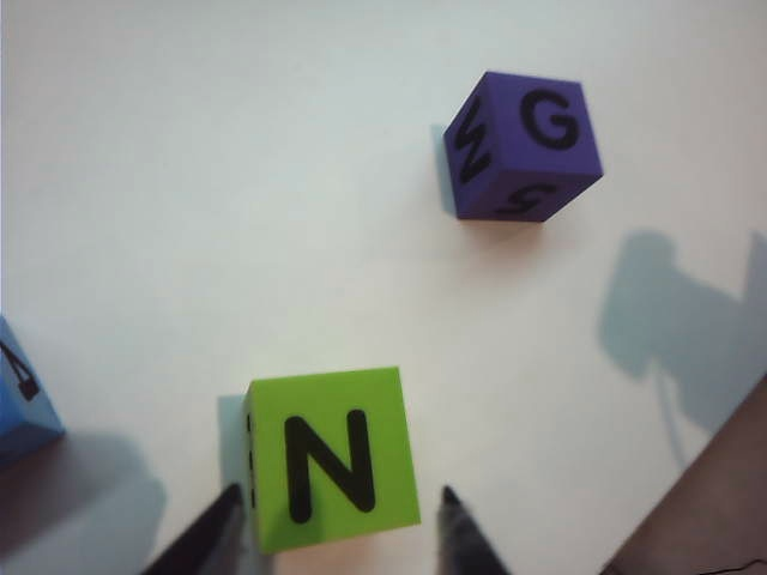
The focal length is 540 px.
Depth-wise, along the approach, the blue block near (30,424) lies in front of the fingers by 5.1 cm.
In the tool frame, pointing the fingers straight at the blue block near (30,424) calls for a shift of 9.4 cm left and 3.0 cm down.
